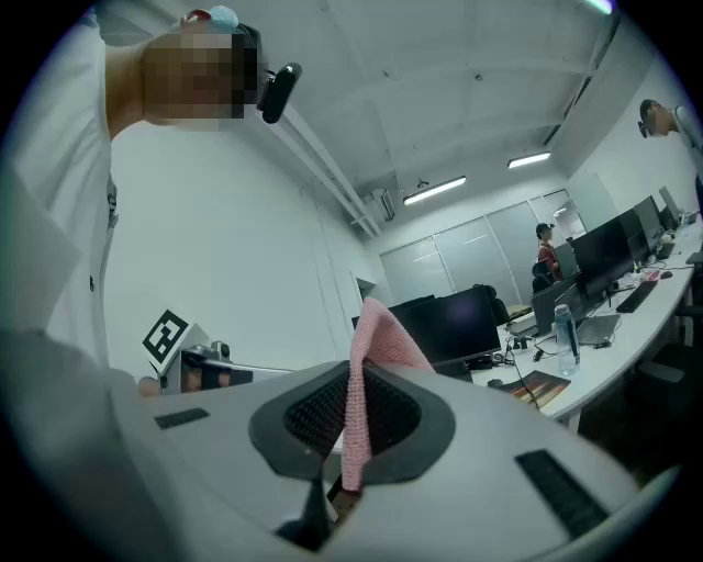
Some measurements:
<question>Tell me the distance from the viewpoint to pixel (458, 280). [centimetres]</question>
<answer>289.3</answer>
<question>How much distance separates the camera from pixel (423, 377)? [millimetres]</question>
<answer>79</answer>
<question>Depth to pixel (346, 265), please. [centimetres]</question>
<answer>232.3</answer>
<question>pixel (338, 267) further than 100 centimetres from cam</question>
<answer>Yep</answer>
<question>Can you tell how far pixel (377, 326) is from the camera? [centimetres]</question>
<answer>11.7</answer>
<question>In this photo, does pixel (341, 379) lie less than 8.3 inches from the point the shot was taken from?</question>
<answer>Yep</answer>
